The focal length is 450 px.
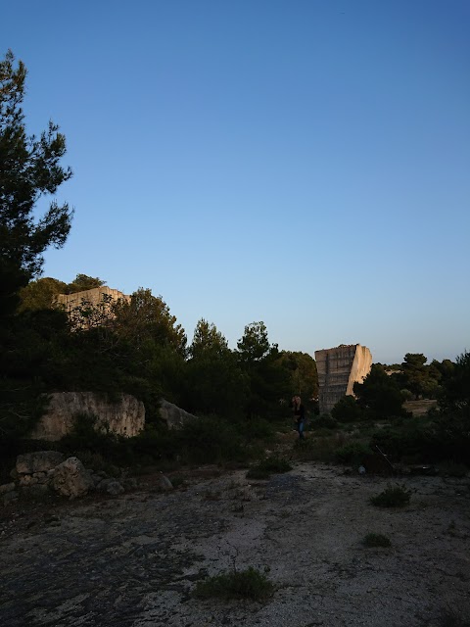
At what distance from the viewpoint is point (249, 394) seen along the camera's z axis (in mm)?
28859

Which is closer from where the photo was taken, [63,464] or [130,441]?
[63,464]

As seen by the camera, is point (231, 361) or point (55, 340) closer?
point (55, 340)

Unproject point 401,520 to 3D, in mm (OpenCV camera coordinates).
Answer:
(2681, 3325, 7270)

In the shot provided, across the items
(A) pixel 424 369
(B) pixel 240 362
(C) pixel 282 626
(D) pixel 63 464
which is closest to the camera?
(C) pixel 282 626

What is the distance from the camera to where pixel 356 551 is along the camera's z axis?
6.00m

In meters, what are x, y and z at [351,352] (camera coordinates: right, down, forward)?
(9.26, 3.09, 36.12)

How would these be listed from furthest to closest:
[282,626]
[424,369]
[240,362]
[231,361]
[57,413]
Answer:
[424,369], [240,362], [231,361], [57,413], [282,626]

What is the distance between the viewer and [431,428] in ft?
41.4

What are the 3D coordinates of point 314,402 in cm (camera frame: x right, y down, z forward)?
(808, 897, 4581)

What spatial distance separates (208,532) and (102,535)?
1715 mm

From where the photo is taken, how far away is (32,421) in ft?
37.6

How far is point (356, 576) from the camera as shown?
5164 millimetres

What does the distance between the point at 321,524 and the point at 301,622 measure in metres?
3.30

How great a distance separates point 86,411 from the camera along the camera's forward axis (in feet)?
42.3

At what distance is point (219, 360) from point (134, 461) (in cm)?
1163

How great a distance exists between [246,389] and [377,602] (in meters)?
20.8

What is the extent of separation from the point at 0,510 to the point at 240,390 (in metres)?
14.7

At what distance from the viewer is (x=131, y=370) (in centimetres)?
1625

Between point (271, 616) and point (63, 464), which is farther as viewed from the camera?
point (63, 464)

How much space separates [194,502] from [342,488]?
10.6 feet

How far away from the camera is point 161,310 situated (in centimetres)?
4134

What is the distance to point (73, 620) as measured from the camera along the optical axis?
4.48m
